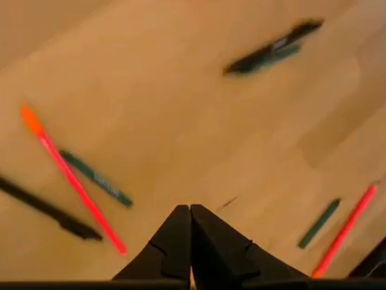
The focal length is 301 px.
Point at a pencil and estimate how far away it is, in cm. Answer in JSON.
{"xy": [346, 229], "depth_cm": 42.4}
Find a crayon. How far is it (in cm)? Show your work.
Position in the image: (319, 223)
Edge pixels: (299, 247), (339, 198)
Apparent size = sqrt((339 - 299)**2 + (247 - 198)**2) = 63 px
True size ~ 8.9 cm
Depth = focal length * true size / apparent size = 301 * 8.9 / 63 = 42.5 cm
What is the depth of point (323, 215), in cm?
40.9
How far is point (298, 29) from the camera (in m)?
0.348
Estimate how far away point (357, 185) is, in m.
0.424
